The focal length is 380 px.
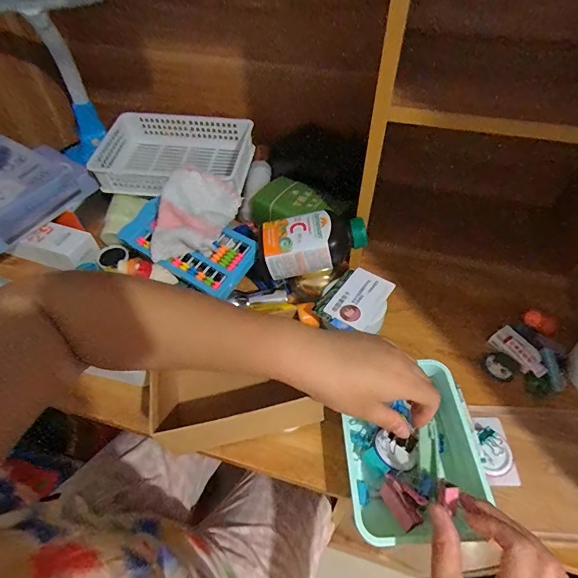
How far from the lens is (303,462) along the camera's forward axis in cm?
40.8

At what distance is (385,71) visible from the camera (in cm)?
36.3

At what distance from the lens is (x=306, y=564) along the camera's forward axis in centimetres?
52.8

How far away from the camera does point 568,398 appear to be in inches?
17.13

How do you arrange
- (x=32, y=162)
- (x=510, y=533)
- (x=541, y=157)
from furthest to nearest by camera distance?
(x=32, y=162)
(x=541, y=157)
(x=510, y=533)

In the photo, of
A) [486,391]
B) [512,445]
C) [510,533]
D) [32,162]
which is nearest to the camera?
[510,533]

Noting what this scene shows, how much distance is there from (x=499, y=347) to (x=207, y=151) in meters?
0.539

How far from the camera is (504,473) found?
386mm

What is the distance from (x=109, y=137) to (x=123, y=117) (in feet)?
0.156

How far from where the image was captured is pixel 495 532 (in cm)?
27.3

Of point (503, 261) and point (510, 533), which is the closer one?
point (510, 533)

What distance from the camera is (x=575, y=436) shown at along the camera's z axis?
1.361 feet

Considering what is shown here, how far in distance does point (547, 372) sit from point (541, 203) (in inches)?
9.20

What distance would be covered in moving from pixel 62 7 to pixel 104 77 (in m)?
0.182

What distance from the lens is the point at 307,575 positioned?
52.6cm

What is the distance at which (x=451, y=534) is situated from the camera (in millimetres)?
285

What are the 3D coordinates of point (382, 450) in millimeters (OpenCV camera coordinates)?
(98, 170, 397)

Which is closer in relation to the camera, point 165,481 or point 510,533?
point 510,533

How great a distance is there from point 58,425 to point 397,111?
636mm

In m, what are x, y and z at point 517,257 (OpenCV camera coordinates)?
(0.328, -0.045, 0.543)

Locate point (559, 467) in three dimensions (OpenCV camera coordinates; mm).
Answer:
(281, 186, 394)

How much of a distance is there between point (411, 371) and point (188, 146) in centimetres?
54.4

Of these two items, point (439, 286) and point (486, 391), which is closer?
point (486, 391)
